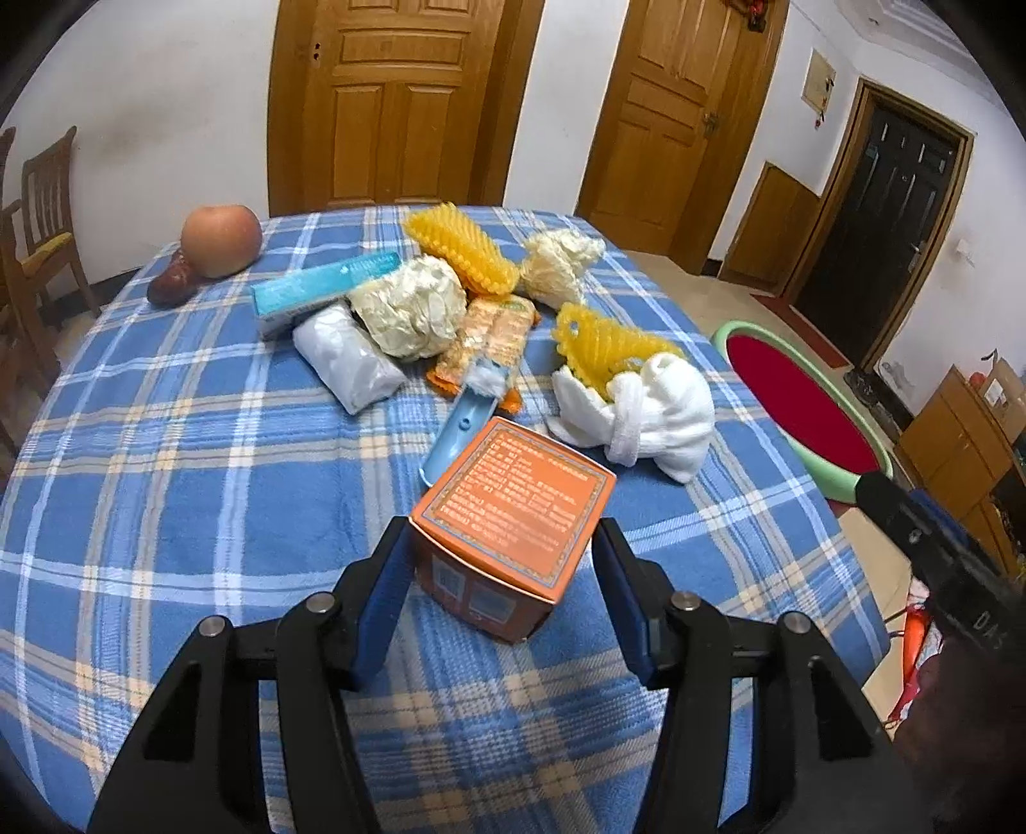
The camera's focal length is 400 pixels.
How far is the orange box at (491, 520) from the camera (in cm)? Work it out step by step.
Physical size ~ 4.3 cm
Endpoints: (430, 488), (576, 565)
Size in the image = sqrt((576 - 430)**2 + (565 - 488)**2) = 165 px
Distance from the camera = focal length * physical size / size in the image = 400 * 4.3 / 165 = 10.4 cm
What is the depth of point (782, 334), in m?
1.841
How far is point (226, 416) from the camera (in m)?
0.165
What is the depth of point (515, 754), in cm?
9.5
